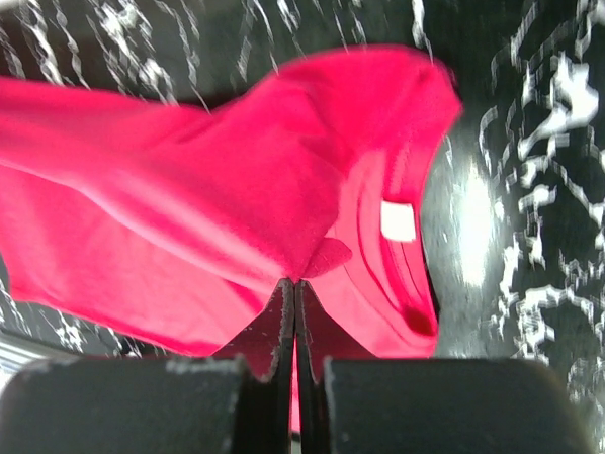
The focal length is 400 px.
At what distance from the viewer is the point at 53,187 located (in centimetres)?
46.8

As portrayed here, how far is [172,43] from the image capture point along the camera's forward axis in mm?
327

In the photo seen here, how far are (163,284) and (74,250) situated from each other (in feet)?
0.469

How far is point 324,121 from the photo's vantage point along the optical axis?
277 millimetres

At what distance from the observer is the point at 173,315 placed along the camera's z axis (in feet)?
1.538

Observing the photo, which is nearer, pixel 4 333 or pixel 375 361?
pixel 375 361

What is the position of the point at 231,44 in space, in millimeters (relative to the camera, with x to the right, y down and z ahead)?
(-55, -141, 307)

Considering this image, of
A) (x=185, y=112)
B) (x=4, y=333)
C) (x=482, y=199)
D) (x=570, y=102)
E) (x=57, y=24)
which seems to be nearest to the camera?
(x=570, y=102)

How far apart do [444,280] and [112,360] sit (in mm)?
309

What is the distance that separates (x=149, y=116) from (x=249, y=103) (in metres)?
0.106

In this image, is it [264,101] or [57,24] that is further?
[57,24]

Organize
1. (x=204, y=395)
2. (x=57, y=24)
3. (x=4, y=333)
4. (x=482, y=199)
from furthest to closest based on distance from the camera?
(x=4, y=333)
(x=57, y=24)
(x=482, y=199)
(x=204, y=395)

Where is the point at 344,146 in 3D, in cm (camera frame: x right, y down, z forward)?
(3.0, -5.8, 28.4)

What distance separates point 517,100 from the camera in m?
0.246

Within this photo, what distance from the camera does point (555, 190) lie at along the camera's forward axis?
0.844 feet

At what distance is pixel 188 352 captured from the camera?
1.573ft

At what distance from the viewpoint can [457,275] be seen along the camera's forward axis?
30.7cm

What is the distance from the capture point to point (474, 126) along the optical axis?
262mm

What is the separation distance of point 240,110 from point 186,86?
7.6 cm

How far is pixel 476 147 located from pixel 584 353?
0.580 feet

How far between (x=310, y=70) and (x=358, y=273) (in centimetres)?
16.2

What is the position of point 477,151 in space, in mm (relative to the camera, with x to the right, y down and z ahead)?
(117, -51, 267)

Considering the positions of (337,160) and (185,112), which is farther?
(185,112)
